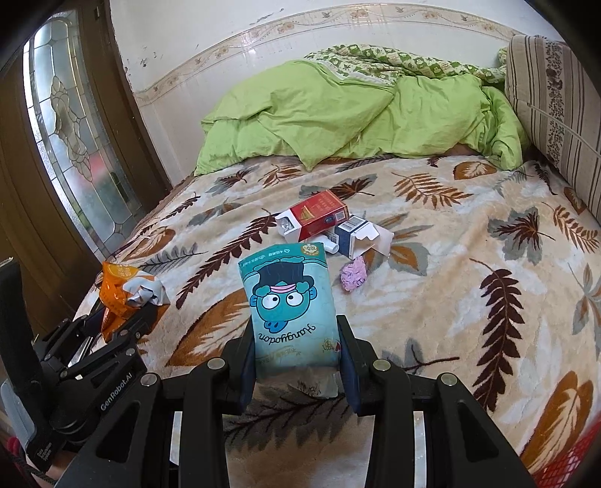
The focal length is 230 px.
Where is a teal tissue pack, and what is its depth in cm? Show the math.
Position in the image: (289, 304)
Opposite edges: (251, 315), (333, 300)
Size in the image = sqrt((333 - 251)^2 + (315 - 300)^2) = 83 px
Real size ≈ 4.0 cm
Distance = focal length * real size / size in the image = 230 * 4.0 / 83 = 11.1 cm
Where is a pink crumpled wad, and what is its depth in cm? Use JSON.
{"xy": [354, 276], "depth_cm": 24.0}
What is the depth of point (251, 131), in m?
0.59
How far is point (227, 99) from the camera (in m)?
0.66
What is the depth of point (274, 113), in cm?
55.1
